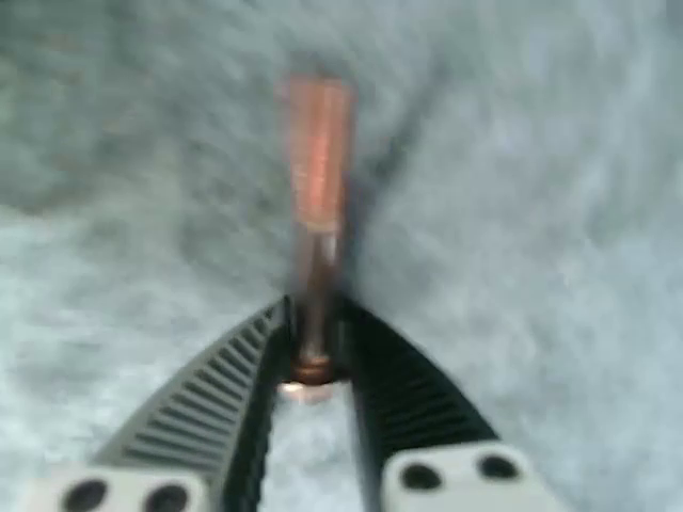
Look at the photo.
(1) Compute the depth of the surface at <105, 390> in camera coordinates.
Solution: 14.3 cm
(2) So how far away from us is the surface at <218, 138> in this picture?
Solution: 11.0 cm
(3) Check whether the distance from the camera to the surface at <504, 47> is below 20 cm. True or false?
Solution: true
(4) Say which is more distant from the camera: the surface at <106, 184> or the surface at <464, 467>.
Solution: the surface at <106, 184>
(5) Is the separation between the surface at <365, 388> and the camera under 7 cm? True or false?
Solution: false
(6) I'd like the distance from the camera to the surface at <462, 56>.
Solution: 10.2 cm
